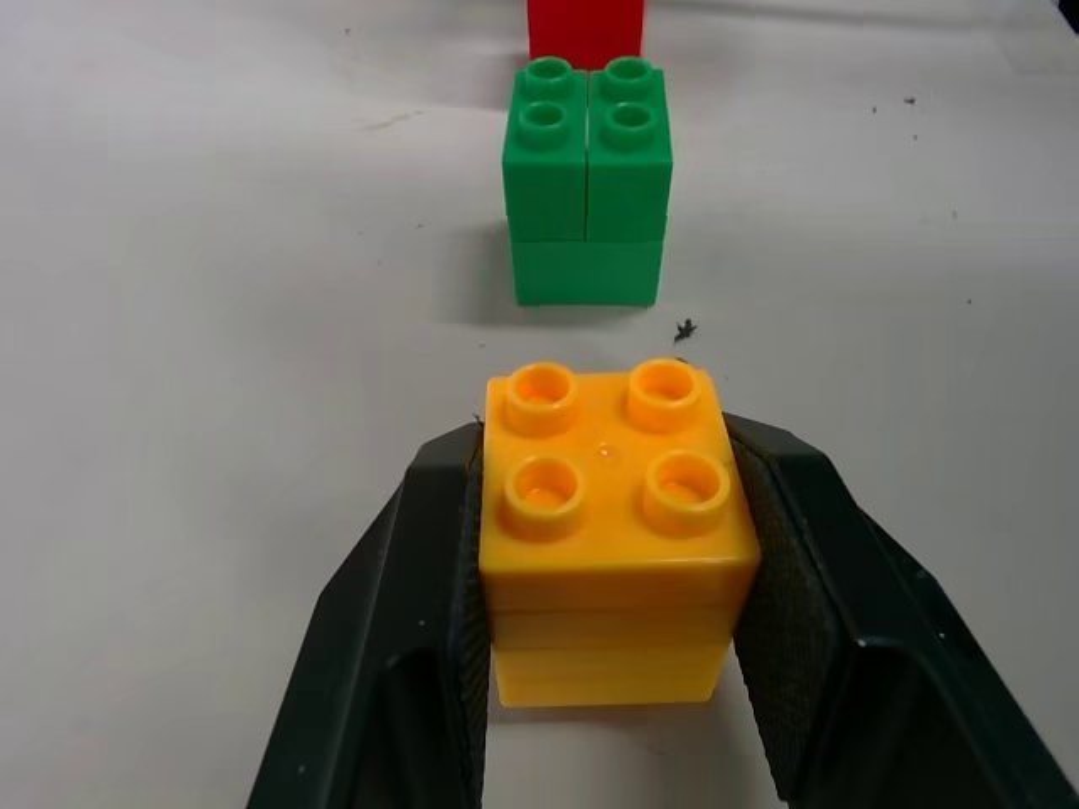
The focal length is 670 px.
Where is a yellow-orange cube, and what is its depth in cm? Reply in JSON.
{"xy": [609, 533], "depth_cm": 7.4}
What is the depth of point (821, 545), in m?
0.063
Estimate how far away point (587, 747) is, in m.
0.095
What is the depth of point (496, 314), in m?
0.163
